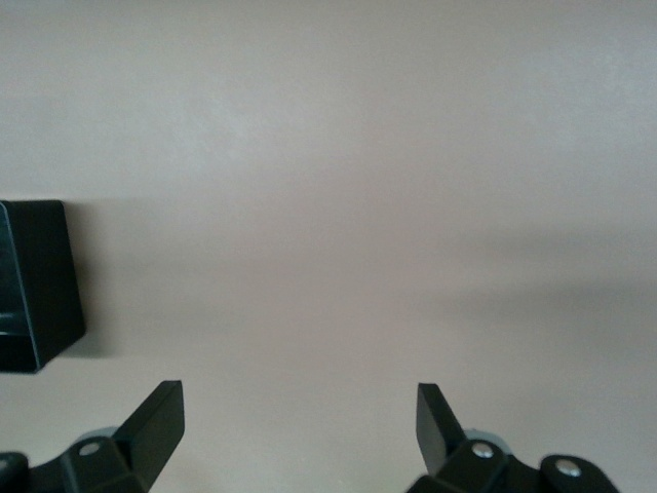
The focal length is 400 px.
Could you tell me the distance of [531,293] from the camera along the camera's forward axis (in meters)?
0.530

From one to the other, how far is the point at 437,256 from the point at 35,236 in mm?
545

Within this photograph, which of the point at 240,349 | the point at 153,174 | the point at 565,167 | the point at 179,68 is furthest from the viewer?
the point at 240,349

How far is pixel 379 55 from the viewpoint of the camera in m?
0.492

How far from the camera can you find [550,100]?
47.8cm

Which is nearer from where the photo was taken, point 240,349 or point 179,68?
point 179,68

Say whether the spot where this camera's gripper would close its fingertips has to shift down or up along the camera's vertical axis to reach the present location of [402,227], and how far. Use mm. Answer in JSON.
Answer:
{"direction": "up", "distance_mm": 87}

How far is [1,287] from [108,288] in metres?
0.180

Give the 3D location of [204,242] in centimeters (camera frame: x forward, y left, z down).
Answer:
(57.4, 18.3, -0.8)

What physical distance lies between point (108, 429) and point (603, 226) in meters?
0.809

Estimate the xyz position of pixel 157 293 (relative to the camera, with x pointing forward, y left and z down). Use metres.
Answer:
(0.601, 0.264, 0.069)

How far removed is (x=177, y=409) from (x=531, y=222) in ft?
1.614

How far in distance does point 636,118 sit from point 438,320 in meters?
0.345

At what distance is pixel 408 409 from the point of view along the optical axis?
1.931 ft

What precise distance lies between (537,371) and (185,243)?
1.747ft

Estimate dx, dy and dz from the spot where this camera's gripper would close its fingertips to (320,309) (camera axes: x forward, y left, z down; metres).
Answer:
(0.409, 0.004, 0.029)

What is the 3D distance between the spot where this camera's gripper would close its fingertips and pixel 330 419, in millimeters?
490

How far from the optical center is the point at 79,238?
599 millimetres

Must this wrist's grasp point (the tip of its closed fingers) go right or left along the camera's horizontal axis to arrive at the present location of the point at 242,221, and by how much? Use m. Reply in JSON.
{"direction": "left", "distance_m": 0.114}

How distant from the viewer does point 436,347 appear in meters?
0.563

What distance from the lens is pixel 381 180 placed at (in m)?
0.523

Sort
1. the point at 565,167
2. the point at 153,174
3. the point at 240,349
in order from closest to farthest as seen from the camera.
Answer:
the point at 565,167, the point at 153,174, the point at 240,349

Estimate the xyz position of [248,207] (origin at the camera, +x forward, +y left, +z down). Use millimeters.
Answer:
(555, 115, -56)

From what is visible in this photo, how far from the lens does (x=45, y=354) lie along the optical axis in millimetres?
547

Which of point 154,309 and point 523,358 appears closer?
point 523,358

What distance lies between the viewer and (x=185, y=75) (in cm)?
52.7
